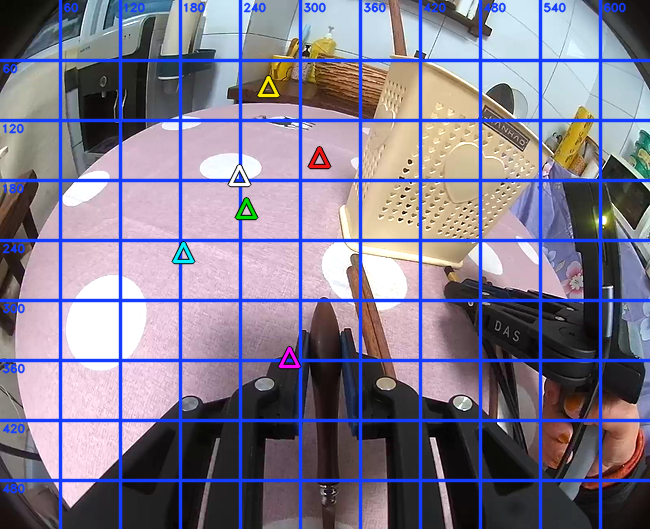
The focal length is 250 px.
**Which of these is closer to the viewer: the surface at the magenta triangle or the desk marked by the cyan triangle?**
the surface at the magenta triangle

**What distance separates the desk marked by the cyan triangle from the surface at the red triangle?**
222 mm

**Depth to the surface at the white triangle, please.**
236 mm

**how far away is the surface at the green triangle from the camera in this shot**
206 mm

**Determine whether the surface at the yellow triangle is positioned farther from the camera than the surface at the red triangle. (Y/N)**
Y

